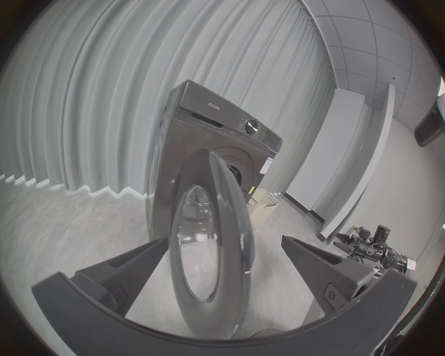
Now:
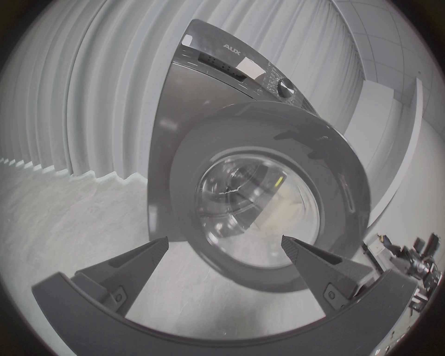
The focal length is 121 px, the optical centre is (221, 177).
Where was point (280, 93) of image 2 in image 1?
[247, 131]
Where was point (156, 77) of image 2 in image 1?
[147, 103]
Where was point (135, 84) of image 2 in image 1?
[128, 108]
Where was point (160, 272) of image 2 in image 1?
[163, 271]
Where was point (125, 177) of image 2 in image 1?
[119, 192]
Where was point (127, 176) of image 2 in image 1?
[120, 190]
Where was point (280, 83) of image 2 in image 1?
[247, 123]
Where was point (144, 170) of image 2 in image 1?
[137, 185]
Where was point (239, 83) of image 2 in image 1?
[218, 129]
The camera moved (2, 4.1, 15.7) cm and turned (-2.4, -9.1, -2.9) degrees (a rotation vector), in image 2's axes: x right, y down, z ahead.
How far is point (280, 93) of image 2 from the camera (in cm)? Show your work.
Match in image 1: (247, 131)
Lens distortion: too large to triangulate
Depth ≈ 27.7 cm
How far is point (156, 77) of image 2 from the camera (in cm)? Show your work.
Match in image 1: (147, 103)
Lens distortion: too large to triangulate
Depth ≈ 50.1 cm
